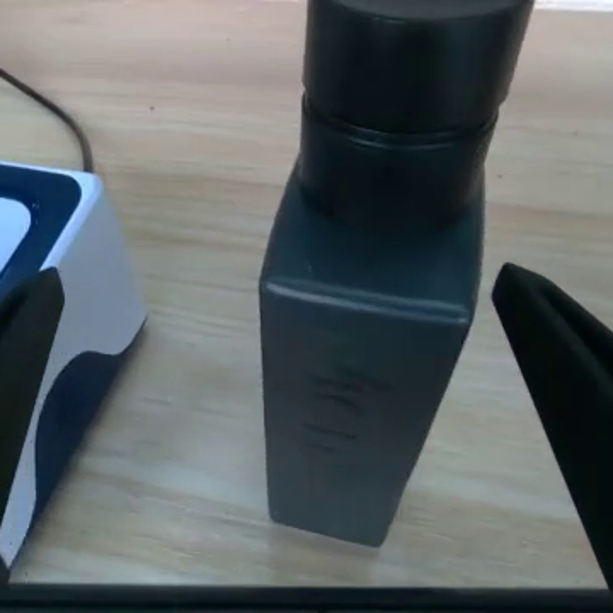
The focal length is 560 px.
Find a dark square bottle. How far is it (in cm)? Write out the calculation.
Pixel: (355, 368)
Opposite edges: (270, 238), (479, 278)
Span in the image = sqrt((479 - 270)^2 + (278 - 238)^2) = 213 px
Physical span ≈ 3.4 cm
Depth = focal length * physical span / span in the image = 560 * 3.4 / 213 = 8.9 cm
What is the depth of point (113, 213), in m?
0.176
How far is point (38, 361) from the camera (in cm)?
10.9
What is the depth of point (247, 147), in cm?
30.9
